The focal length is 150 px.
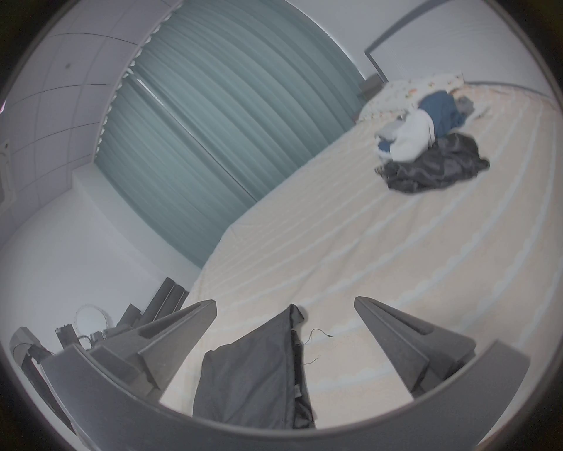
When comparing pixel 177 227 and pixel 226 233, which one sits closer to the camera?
pixel 226 233

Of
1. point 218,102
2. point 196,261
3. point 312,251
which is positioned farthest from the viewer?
point 196,261

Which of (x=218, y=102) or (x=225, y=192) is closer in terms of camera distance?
(x=218, y=102)

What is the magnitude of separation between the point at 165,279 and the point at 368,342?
8.282ft

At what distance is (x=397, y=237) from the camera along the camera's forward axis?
0.233 meters

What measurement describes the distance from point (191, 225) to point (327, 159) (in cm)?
188.9

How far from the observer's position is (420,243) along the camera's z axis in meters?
0.192

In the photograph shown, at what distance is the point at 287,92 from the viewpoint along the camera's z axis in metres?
1.129

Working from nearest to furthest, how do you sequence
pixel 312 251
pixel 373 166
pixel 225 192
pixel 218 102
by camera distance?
pixel 312 251 → pixel 373 166 → pixel 218 102 → pixel 225 192

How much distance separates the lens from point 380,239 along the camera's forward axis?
259mm

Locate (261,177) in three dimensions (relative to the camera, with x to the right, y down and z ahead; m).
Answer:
(-0.208, -0.517, 1.581)

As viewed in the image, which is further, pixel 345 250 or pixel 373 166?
pixel 373 166

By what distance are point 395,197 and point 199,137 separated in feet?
5.802

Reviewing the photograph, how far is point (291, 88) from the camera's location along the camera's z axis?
1.110 m

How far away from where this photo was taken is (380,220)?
28.8 centimetres

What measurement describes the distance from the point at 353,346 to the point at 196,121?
75.87 inches

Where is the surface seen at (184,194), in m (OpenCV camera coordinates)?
(-1.206, -0.394, 1.686)

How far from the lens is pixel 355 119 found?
119.8 centimetres

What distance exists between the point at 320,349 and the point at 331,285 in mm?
116

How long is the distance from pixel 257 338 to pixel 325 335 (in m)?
0.137

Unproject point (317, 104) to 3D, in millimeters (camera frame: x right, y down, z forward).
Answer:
(340, -1137, 1181)

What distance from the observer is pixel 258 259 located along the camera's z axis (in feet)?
1.820

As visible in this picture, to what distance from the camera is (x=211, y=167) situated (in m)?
1.523
